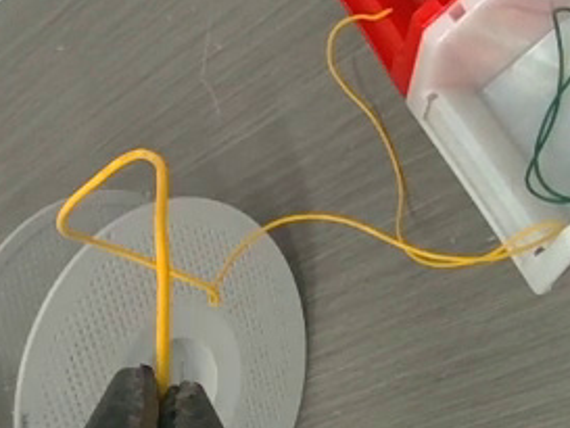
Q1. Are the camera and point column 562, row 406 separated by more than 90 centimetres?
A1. no

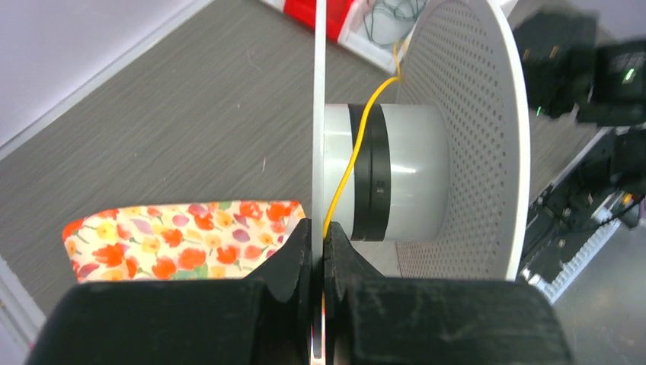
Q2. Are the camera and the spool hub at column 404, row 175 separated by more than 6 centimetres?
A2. yes

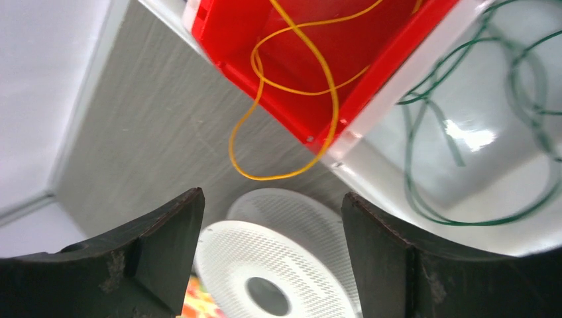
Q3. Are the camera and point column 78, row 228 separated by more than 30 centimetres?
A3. yes

